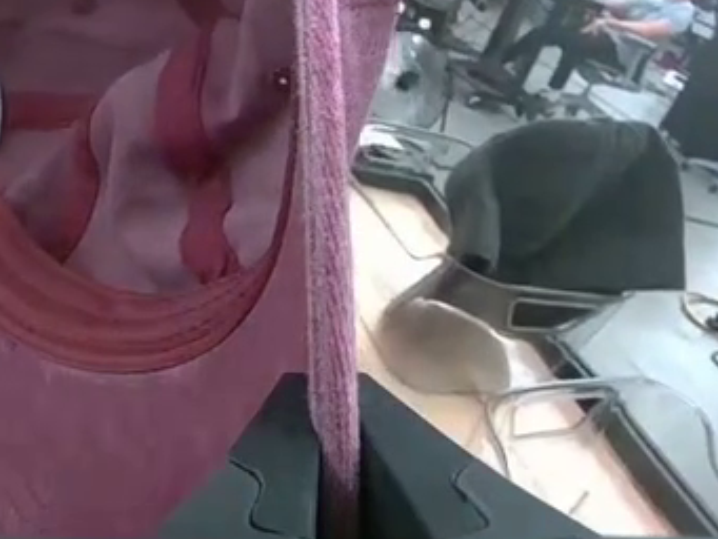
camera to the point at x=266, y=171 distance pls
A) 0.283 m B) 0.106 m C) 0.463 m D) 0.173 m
D
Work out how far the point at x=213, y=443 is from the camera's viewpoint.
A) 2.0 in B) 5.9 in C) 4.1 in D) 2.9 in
B
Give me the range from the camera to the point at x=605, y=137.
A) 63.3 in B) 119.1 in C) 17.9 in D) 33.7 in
C
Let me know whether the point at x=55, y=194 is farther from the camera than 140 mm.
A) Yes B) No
A
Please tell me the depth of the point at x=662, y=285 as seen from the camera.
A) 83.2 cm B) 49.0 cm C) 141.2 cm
B
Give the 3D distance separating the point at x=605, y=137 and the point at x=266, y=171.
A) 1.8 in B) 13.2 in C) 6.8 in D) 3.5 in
B
